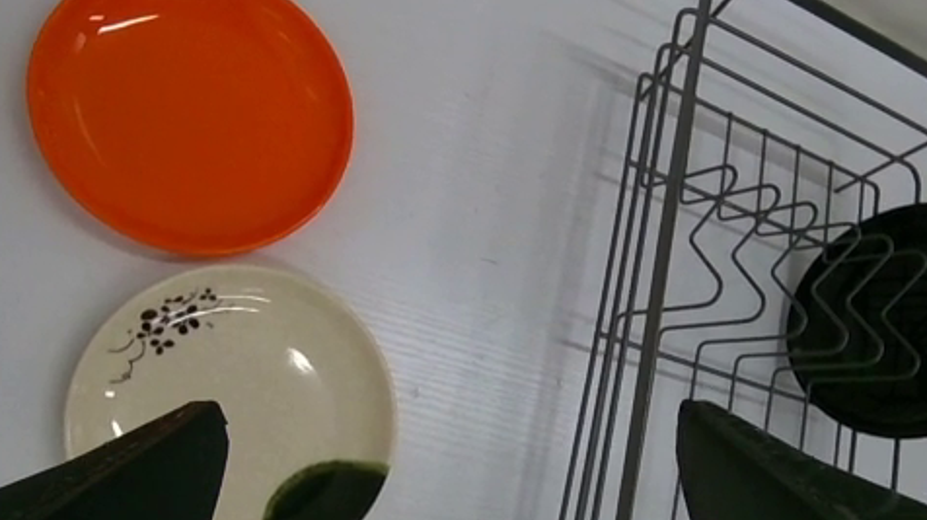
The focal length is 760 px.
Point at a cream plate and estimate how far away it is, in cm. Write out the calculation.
Location: (250, 337)
Edges: (128, 302), (299, 473)
Size in the image = sqrt((299 - 128)^2 + (473 - 302)^2) = 242 px
True size: about 11.5 cm
Distance from the camera = focal length * true size / size in the image = 760 * 11.5 / 242 = 36.1 cm
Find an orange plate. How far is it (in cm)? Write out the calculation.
Location: (189, 100)
Edges: (30, 107), (351, 107)
Size in the image = 351 - 30 = 321 px
True size: about 15.3 cm
Distance from the camera = focal length * true size / size in the image = 760 * 15.3 / 321 = 36.2 cm
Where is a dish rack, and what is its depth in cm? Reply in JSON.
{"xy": [783, 123], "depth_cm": 54.3}
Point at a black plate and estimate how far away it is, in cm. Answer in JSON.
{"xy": [922, 314], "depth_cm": 45.3}
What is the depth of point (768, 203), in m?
0.527
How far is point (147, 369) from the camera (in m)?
0.359
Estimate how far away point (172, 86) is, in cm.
37.9
